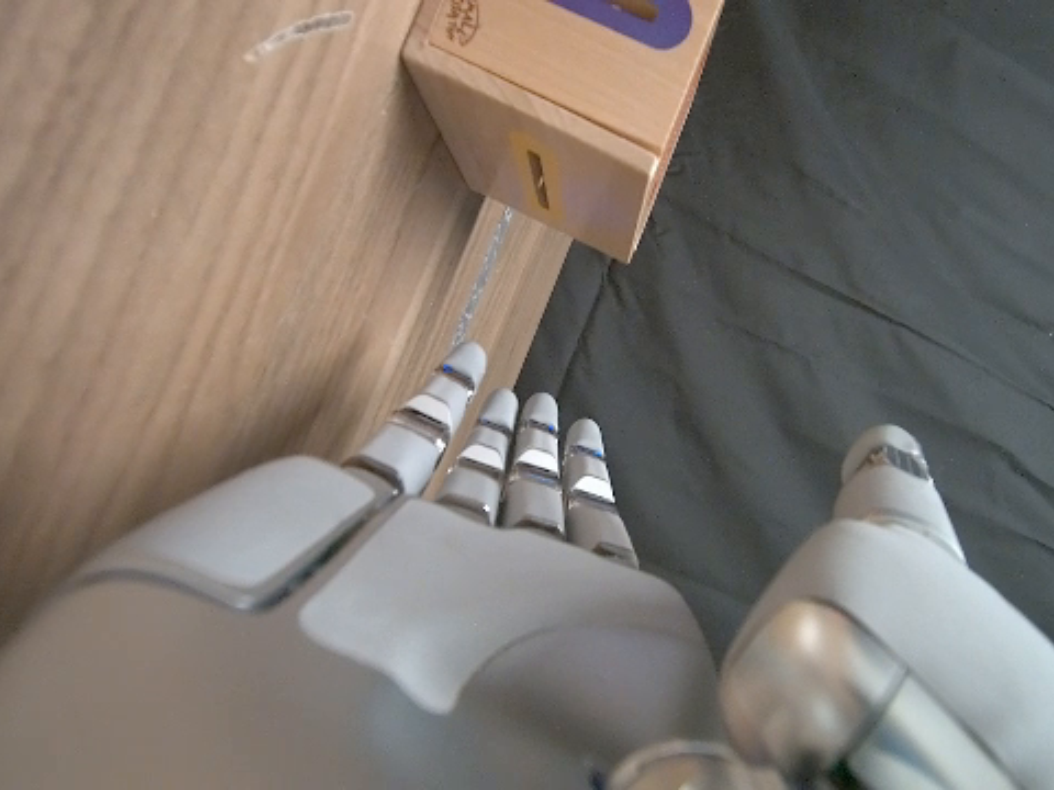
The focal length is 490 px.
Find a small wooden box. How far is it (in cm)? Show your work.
Position in the image: (552, 77)
Endpoints: (412, 33), (679, 133)
Apparent size = sqrt((679 - 412)^2 + (133 - 33)^2) = 285 px
Physical size: about 9.2 cm
Depth = focal length * physical size / apparent size = 490 * 9.2 / 285 = 15.8 cm
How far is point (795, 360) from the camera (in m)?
0.60
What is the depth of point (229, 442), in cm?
14.9
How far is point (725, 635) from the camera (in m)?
0.58
